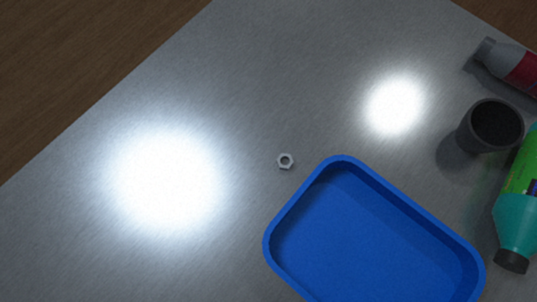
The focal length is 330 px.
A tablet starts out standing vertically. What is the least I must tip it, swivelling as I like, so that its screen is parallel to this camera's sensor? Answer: 72 degrees
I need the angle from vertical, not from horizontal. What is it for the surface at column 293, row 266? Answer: 90 degrees
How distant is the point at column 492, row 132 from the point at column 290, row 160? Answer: 10in
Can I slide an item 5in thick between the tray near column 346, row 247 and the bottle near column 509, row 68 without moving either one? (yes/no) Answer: Yes
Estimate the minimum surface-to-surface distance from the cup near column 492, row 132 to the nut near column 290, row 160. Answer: 8in
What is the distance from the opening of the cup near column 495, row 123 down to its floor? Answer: 2in
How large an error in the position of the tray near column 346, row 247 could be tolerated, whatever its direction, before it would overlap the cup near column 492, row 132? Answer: 4in
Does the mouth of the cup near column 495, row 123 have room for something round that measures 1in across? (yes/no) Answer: Yes
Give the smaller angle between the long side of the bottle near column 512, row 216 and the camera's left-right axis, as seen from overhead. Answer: 57 degrees
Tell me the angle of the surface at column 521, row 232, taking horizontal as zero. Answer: 43 degrees
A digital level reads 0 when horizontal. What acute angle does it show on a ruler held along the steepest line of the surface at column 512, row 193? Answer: 69 degrees
